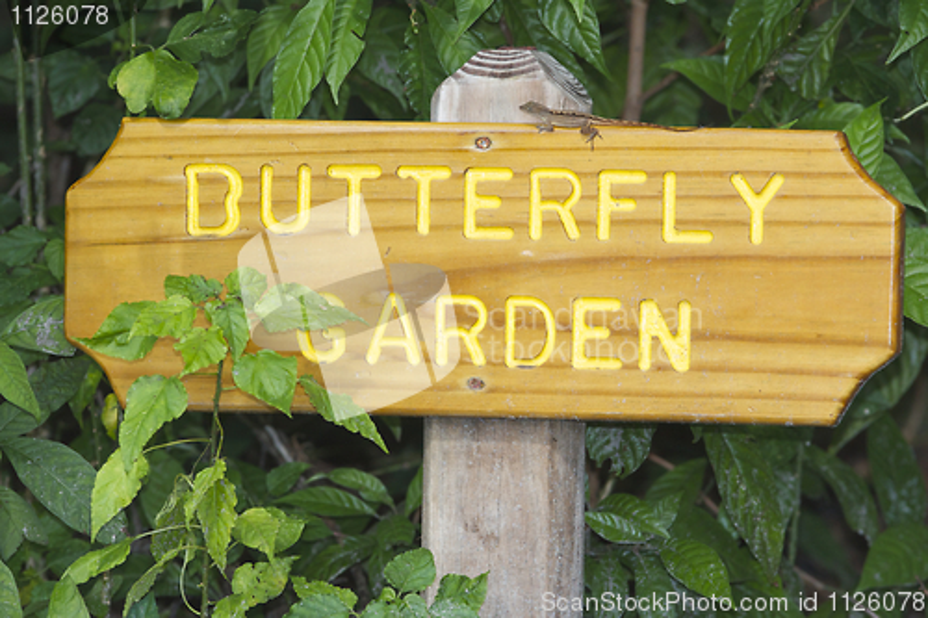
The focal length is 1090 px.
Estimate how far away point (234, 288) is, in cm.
56.7
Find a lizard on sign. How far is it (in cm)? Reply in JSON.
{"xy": [581, 121], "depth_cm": 58.2}
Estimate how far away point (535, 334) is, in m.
0.574
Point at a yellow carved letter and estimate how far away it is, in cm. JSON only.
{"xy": [758, 201], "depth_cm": 57.3}
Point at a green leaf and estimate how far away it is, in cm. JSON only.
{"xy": [748, 494], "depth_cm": 73.2}
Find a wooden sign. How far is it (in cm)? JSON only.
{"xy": [518, 260], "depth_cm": 57.6}
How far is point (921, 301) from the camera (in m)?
0.632
